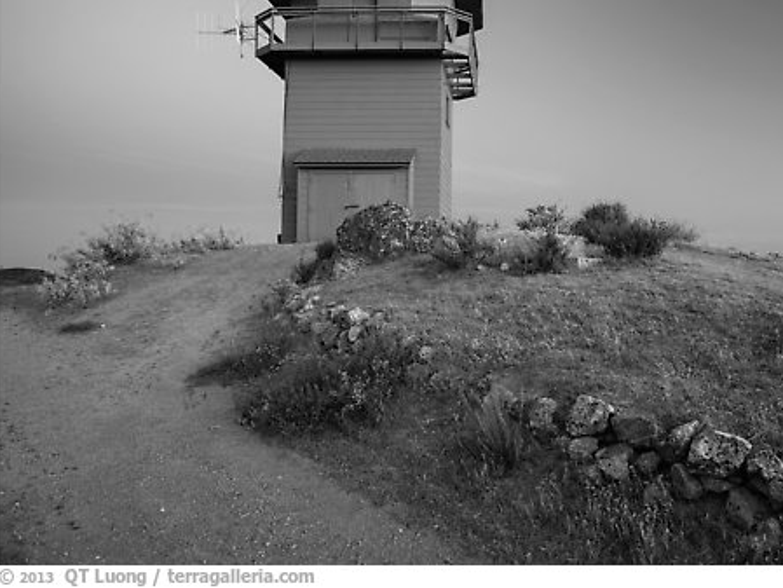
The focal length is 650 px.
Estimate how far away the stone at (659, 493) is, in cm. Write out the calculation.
Opposite edges: (660, 476), (660, 506)
Real size ≈ 27.1 cm
Size in pixels = 506 - 476 = 30 px
Depth = focal length · real size / size in pixels = 650 · 27.1 / 30 = 587.2 cm
